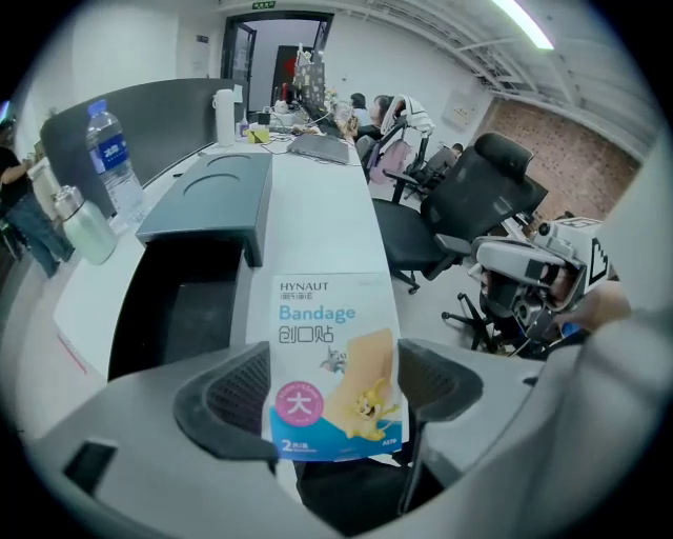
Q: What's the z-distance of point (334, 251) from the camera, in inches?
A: 9.8 in
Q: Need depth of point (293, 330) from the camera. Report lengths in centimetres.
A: 16.2 cm
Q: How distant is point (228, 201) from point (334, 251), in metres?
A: 0.162 m
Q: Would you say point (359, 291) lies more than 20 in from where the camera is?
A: nope
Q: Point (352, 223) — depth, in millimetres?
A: 302 mm
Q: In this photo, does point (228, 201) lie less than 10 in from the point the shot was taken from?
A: yep
